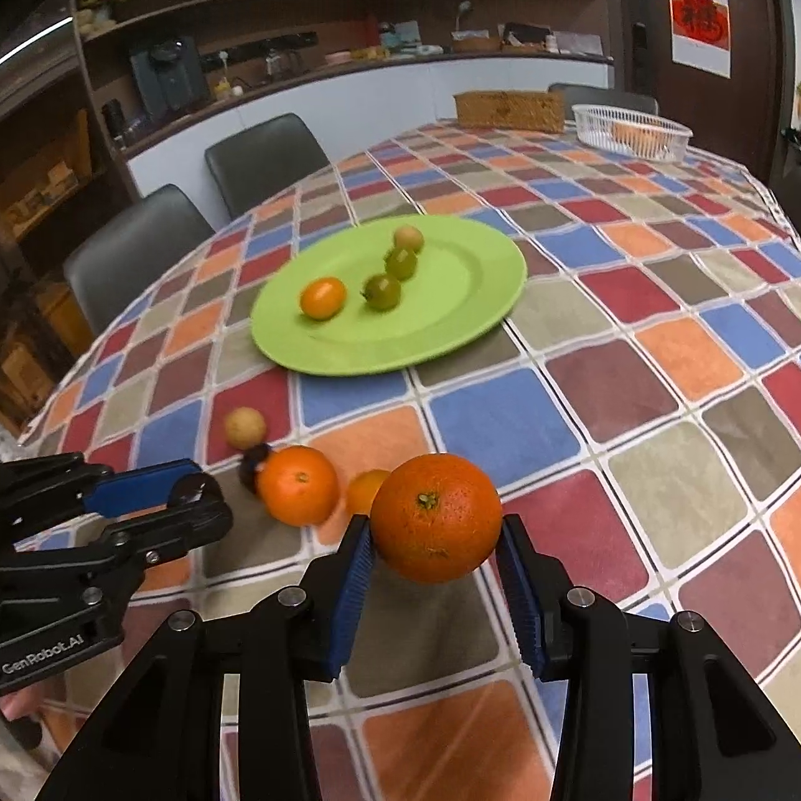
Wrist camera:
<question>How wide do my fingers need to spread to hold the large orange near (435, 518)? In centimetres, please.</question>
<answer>3.9 centimetres wide.</answer>
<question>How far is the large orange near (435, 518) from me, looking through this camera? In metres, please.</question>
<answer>Around 0.100 metres.</answer>
